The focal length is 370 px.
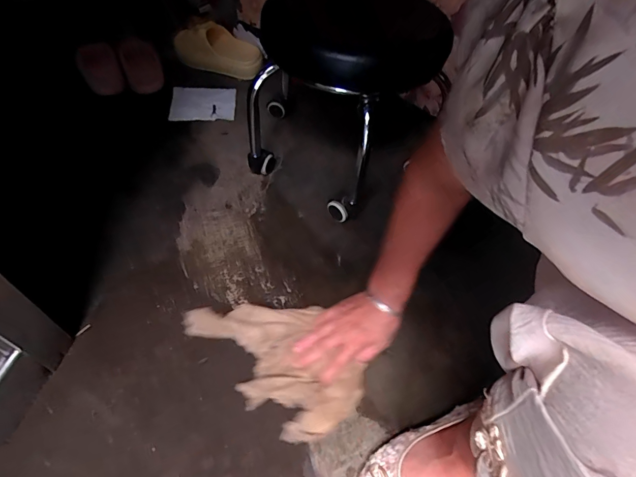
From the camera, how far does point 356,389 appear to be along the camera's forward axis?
1.713 feet

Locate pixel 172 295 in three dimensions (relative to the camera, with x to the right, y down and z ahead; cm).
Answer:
(-23.6, 9.3, 60.1)

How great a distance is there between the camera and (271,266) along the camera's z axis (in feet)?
2.128

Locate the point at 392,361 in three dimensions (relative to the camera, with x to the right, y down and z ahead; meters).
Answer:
(0.112, 0.186, 0.566)

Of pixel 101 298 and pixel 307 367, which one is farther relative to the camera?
pixel 101 298

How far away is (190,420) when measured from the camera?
0.496 m

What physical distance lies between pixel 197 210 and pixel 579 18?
666 millimetres

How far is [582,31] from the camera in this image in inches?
5.61

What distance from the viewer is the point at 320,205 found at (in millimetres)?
749

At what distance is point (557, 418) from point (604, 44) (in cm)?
15.8

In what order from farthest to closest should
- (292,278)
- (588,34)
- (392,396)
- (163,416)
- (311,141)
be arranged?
1. (311,141)
2. (292,278)
3. (392,396)
4. (163,416)
5. (588,34)

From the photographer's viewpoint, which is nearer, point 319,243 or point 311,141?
point 319,243

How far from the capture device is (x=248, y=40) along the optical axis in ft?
3.231

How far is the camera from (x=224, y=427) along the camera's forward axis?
49.1cm

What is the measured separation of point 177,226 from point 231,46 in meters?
0.575

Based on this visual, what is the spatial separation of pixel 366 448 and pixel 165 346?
0.314m

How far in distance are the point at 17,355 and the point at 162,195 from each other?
398mm

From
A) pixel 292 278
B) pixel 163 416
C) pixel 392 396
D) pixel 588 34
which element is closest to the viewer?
pixel 588 34

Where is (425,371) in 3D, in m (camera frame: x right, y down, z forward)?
(0.160, 0.199, 0.563)

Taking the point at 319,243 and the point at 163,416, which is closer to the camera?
the point at 163,416

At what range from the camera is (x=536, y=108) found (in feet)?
0.533

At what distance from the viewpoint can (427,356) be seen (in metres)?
0.571

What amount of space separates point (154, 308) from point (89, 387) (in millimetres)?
132
